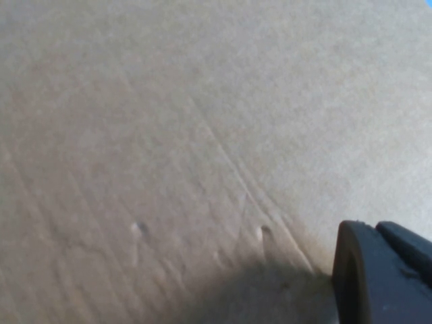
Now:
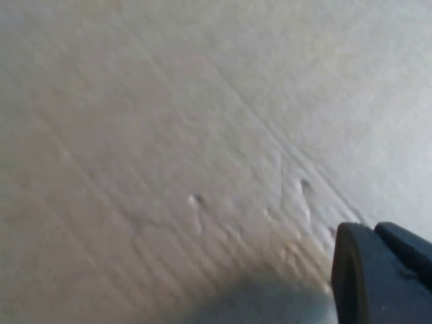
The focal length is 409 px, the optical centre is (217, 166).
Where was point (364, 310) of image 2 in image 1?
on the gripper
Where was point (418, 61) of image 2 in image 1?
out of view
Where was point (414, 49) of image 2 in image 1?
out of view
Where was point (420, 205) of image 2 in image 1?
out of view
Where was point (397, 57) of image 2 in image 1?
out of view
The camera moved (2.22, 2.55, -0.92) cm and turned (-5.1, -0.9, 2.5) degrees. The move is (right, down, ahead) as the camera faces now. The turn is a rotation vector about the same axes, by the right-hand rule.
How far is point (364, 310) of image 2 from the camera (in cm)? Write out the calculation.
In image 1: it moves with the camera, so can't triangulate
Estimated depth ~ 7.6 cm
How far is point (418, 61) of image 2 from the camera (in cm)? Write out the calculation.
In image 1: out of view, so can't triangulate
Estimated depth ~ 17.0 cm
